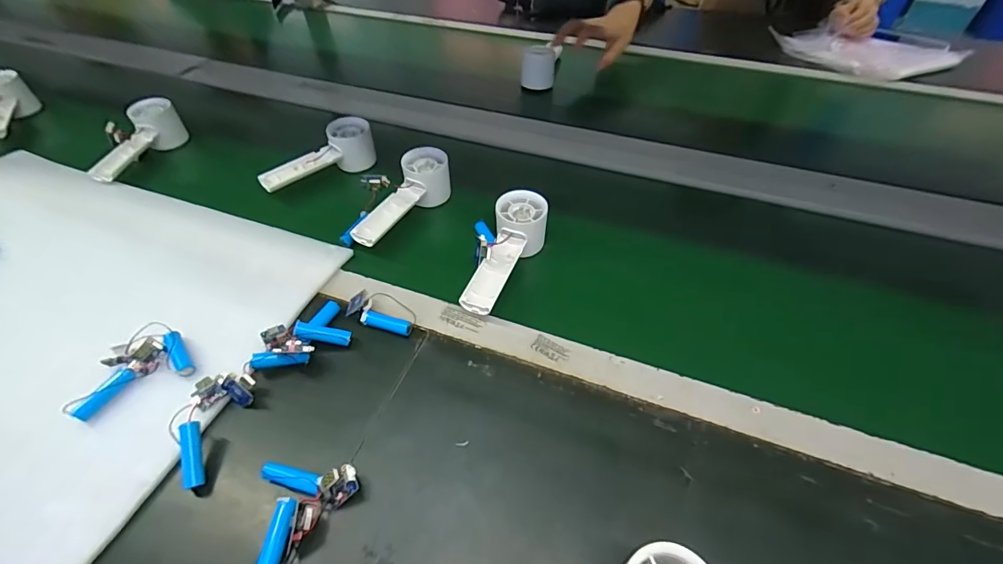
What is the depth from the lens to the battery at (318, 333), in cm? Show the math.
Edges: (293, 327), (351, 340)
Physical span across the line of sight ≈ 5.6 cm
Apparent span = √((351 - 293)² + (340 - 327)²) = 59 px
Focal length ≈ 450 px
Depth = focal length · physical span / apparent span = 450 · 5.6 / 59 = 42.7 cm
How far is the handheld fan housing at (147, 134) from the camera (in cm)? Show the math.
Edges: (87, 173), (183, 123)
Physical span across the line of sight ≈ 15.5 cm
Apparent span = √((183 - 87)² + (173 - 123)²) = 108 px
Depth = focal length · physical span / apparent span = 450 · 15.5 / 108 = 64.6 cm
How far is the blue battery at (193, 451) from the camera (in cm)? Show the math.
Edges: (189, 421), (194, 489)
Physical span across the line of sight ≈ 5.4 cm
Apparent span = √((194 - 189)² + (489 - 421)²) = 68 px
Depth = focal length · physical span / apparent span = 450 · 5.4 / 68 = 35.7 cm
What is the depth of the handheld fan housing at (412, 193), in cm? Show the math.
Edges: (438, 148), (370, 247)
Physical span across the line of sight ≈ 14.9 cm
Apparent span = √((438 - 370)² + (247 - 148)²) = 120 px
Depth = focal length · physical span / apparent span = 450 · 14.9 / 120 = 55.9 cm
